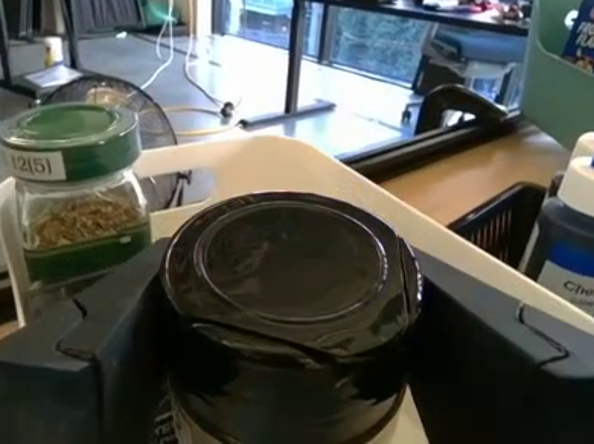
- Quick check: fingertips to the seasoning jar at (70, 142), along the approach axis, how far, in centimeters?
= 5
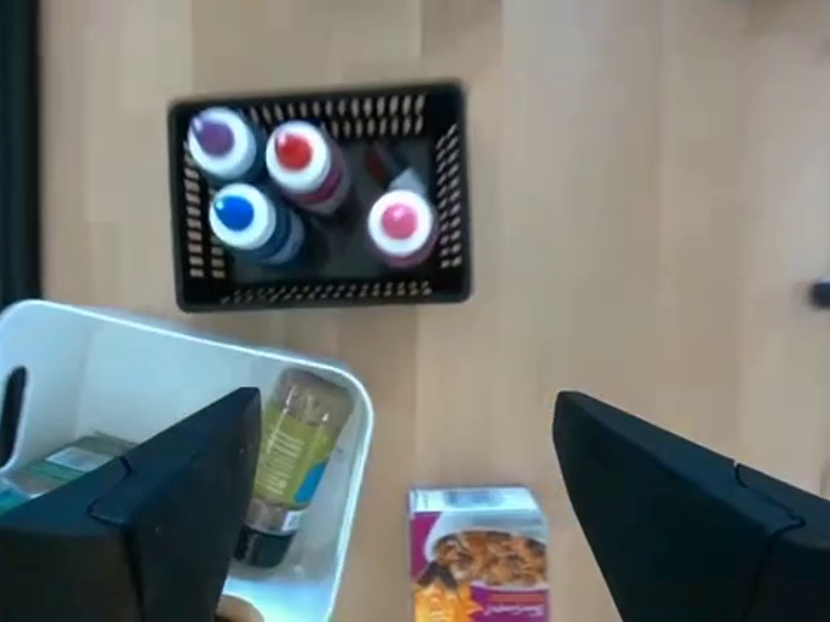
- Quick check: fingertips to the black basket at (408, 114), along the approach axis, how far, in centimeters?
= 23
